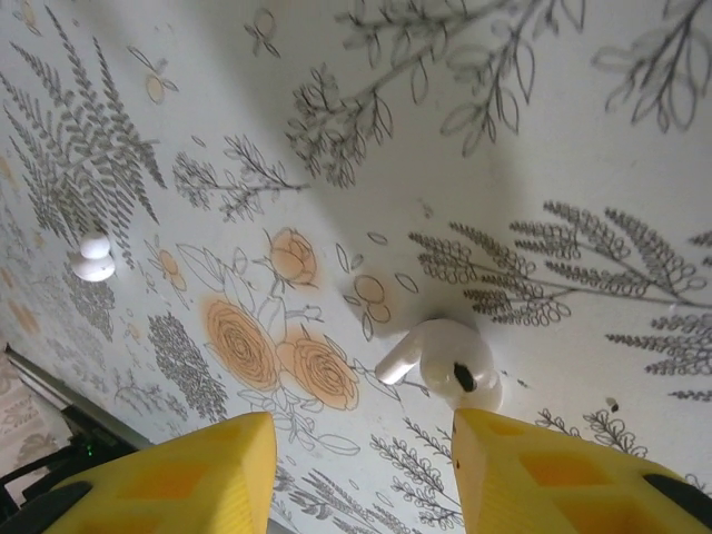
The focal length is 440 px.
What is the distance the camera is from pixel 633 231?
67 mm

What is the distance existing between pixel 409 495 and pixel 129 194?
0.147 m

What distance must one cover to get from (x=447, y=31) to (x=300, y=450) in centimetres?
15.1

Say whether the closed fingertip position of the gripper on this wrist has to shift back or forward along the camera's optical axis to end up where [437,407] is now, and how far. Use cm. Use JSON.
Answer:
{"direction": "forward", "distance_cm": 1.8}

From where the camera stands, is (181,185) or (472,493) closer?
(472,493)

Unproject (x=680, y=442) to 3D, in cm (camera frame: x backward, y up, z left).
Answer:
(-7.7, -3.1, -5.7)

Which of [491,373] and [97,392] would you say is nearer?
[491,373]

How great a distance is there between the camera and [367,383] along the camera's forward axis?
0.408 ft

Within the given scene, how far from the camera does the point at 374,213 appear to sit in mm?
97

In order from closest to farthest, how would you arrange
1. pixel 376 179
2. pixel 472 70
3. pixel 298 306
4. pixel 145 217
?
1. pixel 472 70
2. pixel 376 179
3. pixel 298 306
4. pixel 145 217

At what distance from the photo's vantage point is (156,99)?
0.129 m

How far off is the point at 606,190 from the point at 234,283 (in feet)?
0.373

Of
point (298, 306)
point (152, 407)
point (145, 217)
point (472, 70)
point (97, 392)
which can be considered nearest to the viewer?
point (472, 70)

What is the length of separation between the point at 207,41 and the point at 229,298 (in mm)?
81

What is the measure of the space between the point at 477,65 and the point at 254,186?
6.8 centimetres

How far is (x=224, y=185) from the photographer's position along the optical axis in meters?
0.126

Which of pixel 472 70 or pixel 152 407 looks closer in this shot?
pixel 472 70

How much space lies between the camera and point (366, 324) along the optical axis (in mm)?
114

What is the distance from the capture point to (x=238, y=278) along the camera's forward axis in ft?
0.468

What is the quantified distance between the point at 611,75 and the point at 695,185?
19 mm

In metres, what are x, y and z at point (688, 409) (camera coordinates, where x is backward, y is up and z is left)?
(-0.073, -0.025, -0.056)

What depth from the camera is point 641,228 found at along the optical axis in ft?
0.218

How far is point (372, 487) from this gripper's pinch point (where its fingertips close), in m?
0.068

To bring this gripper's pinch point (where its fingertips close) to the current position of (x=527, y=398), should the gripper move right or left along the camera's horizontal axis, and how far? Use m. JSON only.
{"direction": "right", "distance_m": 0.035}

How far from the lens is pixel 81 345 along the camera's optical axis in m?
0.308

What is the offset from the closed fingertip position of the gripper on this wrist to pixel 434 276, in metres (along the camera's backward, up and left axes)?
(-0.001, 0.033, -0.015)

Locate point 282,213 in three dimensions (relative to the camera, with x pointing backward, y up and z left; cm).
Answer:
(-11.6, 1.4, 2.1)
